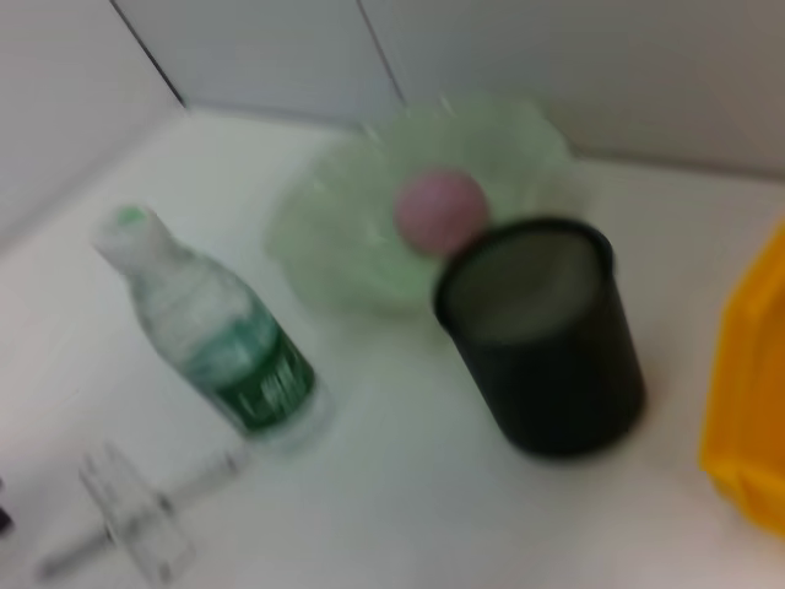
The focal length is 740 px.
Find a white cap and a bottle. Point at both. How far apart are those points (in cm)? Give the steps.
White cap: pixel (131, 238), depth ≈ 35.0 cm
Bottle: pixel (202, 318), depth ≈ 37.9 cm
Difference across the image ≈ 4.6 cm
Depth difference = 37.9 − 35.0 = 2.9 cm
Total distance = √(difference across the image² + depth difference²) = √(4.6² + 2.9²) = 5.4 cm
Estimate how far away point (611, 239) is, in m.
0.467
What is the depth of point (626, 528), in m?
0.339
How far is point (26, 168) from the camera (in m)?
0.830
